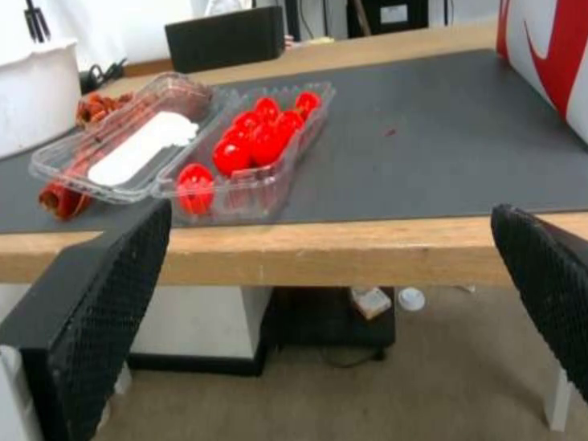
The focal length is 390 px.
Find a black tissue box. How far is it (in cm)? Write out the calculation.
Position in the image: (246, 36)
Endpoints: (171, 49), (283, 30)
Size in pixels = √((283 − 171)² + (49 − 30)²) = 114 px
Real size ≈ 23.6 cm
Depth = focal length × real size ÷ size in pixels = 390 × 23.6 ÷ 114 = 80.7 cm
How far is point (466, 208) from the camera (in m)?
0.24
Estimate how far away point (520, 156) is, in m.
0.28
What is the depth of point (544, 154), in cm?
27.8
